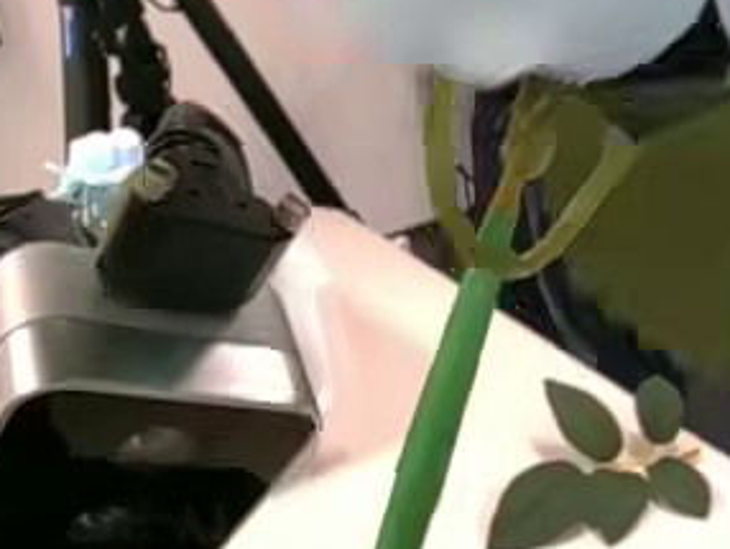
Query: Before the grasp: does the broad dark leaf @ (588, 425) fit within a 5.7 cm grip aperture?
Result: yes
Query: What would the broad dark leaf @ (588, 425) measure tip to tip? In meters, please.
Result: 0.06 m
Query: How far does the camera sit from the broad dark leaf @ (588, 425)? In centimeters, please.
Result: 59 cm
